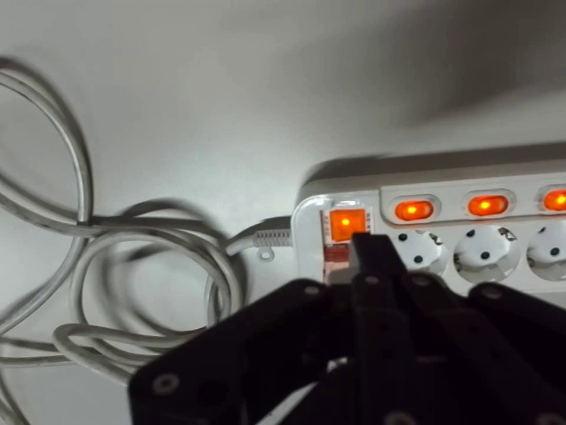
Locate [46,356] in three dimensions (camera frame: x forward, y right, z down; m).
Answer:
(0.375, -0.202, 0.123)

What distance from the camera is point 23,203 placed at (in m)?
0.332

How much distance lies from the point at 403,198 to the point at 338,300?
0.144m

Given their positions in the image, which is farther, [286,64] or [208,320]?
[208,320]

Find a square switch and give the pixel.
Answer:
(347, 224)

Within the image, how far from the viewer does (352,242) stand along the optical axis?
6.46 inches

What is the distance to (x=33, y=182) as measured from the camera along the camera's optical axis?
1.066 feet

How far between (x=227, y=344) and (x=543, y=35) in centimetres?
26.4

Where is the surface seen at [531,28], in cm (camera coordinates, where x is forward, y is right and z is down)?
(25.2, 14.7, -10.8)

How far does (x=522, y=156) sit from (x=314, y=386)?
0.250 metres

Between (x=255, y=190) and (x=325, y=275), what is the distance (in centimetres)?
7.9

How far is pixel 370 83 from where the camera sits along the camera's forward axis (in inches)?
10.77

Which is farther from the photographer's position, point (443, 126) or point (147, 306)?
point (147, 306)

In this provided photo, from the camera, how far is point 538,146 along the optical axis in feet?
0.896

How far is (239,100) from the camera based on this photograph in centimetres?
28.7

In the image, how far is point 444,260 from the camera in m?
0.267

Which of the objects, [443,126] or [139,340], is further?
[139,340]

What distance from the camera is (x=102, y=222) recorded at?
1.082 feet
